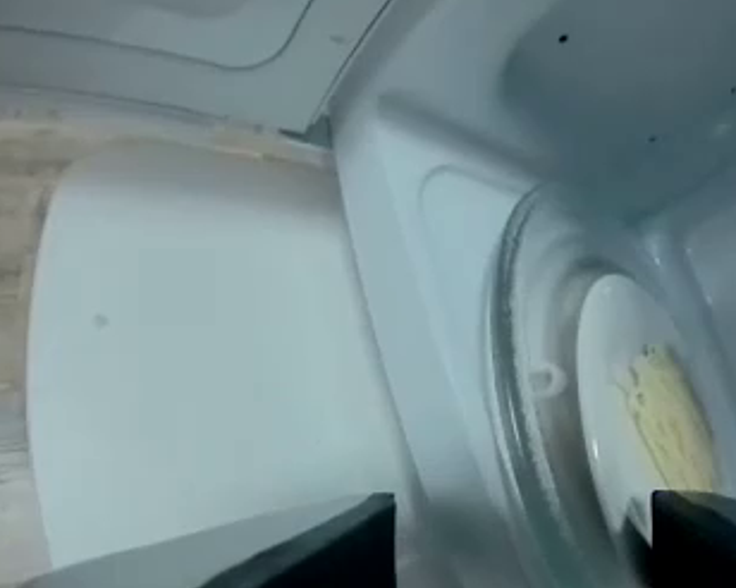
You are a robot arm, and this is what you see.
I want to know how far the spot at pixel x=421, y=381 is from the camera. around 4.0 inches
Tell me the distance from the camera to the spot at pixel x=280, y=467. around 4.2 inches
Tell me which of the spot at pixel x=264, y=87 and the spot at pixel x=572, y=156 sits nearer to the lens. the spot at pixel x=264, y=87
